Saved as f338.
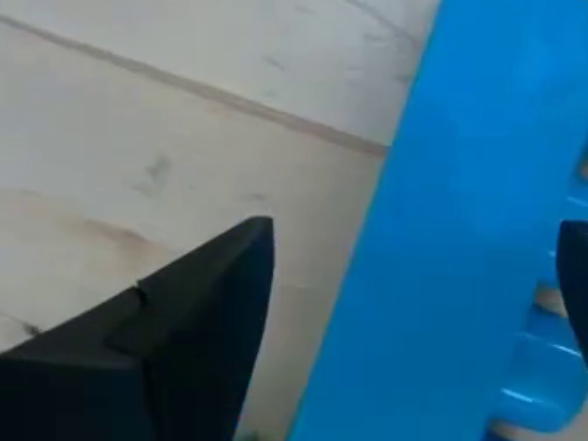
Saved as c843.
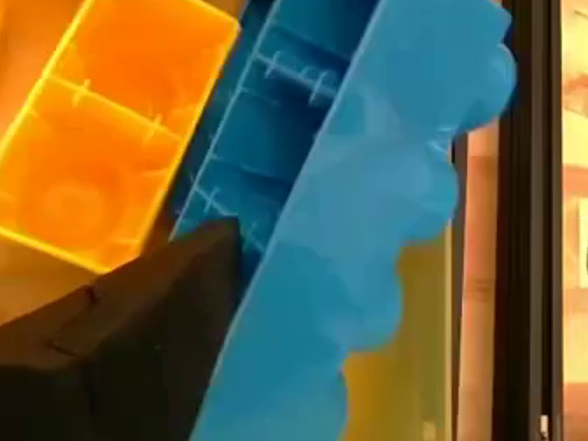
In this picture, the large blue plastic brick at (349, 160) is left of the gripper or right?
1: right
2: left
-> 2
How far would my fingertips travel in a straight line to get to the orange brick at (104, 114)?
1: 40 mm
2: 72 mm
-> 2
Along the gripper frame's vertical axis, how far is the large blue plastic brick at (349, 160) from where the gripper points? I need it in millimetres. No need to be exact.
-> 18 mm up
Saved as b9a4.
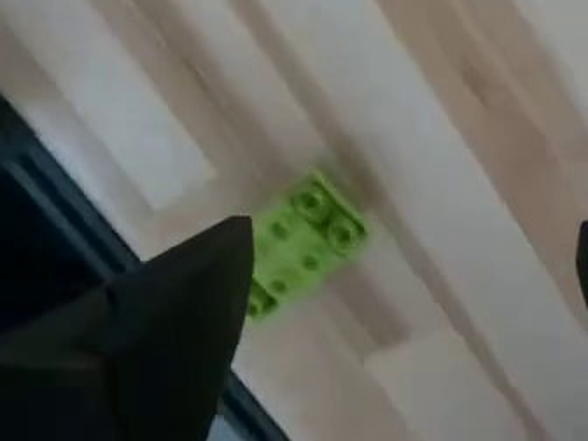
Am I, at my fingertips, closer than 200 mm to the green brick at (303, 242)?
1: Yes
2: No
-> 1
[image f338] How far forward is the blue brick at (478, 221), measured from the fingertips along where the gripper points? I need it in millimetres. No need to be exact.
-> 11 mm
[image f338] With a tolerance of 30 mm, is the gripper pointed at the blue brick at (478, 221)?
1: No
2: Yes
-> 2
